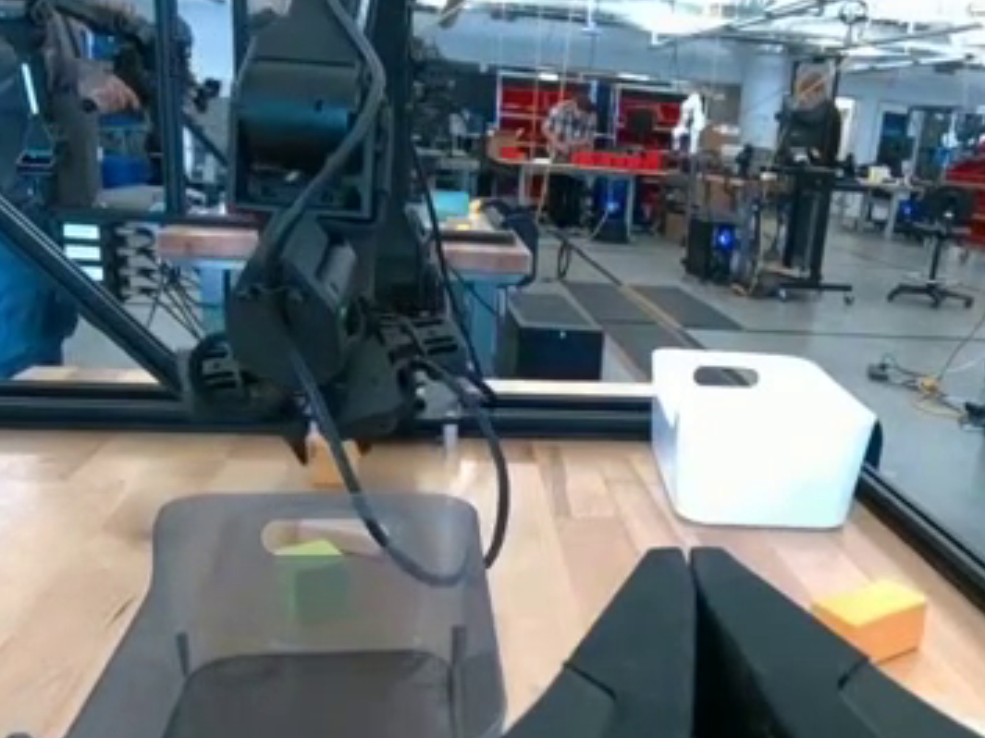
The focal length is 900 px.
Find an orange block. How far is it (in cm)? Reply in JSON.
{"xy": [875, 614], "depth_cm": 47.5}
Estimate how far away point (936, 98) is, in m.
4.830
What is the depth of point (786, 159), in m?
4.861
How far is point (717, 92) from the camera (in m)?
4.845
